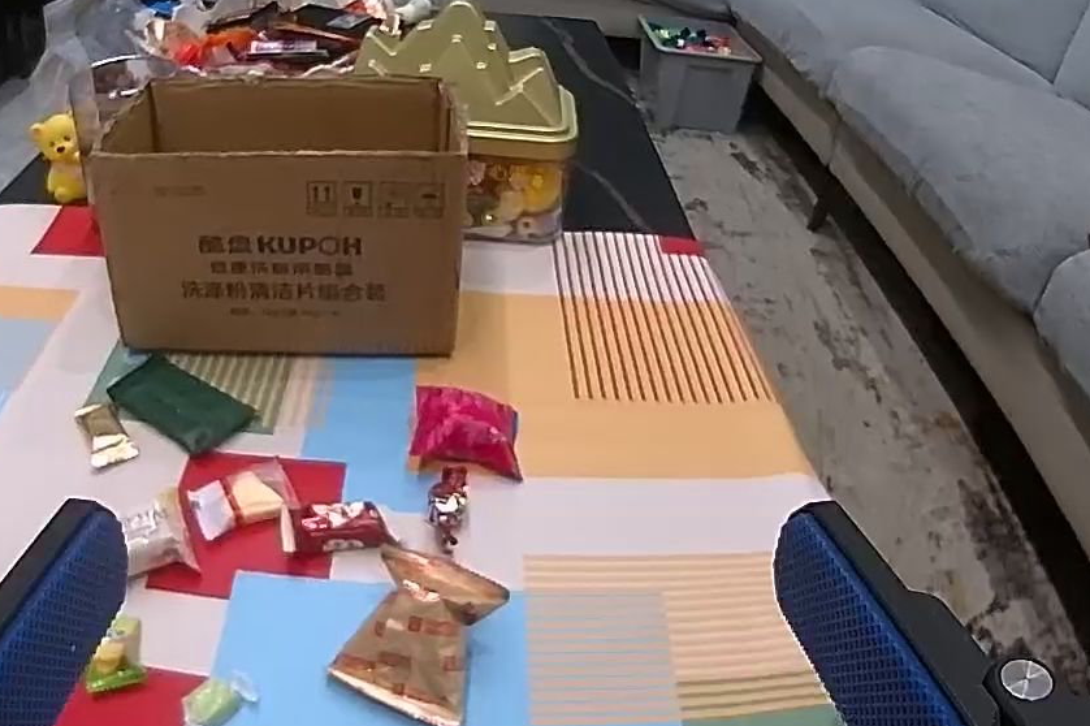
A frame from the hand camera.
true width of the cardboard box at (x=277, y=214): 9.0 in.
